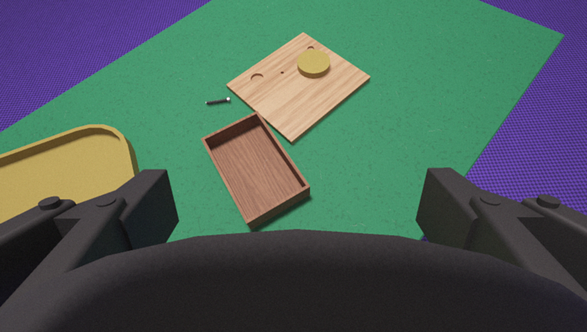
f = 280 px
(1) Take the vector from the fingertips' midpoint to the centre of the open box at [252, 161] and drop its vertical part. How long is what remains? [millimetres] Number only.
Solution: 131
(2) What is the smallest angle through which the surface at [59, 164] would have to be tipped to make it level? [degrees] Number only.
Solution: 0
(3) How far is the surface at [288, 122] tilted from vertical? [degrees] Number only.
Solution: 90
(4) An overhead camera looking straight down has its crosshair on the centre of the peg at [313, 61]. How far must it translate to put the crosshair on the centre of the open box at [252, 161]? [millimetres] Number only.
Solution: 185
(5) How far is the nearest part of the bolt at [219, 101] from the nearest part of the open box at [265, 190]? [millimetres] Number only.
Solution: 53
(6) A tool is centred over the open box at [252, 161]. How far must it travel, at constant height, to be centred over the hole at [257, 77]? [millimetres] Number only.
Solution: 149
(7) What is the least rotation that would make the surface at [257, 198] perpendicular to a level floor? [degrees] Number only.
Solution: 90
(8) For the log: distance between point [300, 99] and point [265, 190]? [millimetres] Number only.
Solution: 141
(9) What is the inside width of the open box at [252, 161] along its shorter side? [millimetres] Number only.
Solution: 73
